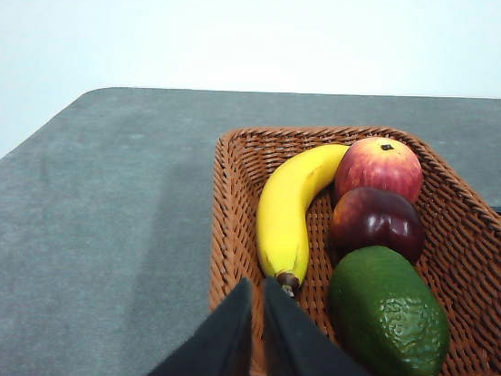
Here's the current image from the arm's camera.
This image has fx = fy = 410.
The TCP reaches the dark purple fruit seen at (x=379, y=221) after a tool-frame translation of 8.1 cm to the right, 4.6 cm down and 14.9 cm forward.
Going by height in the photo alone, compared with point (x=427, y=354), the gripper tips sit higher.
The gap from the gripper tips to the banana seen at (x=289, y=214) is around 17.6 cm.
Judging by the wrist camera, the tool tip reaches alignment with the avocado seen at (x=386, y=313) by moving down.
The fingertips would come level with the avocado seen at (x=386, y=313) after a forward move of 7.3 cm.
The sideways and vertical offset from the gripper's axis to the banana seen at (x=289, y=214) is 2.2 cm to the right and 4.9 cm down.
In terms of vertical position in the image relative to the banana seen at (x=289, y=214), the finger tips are further down.
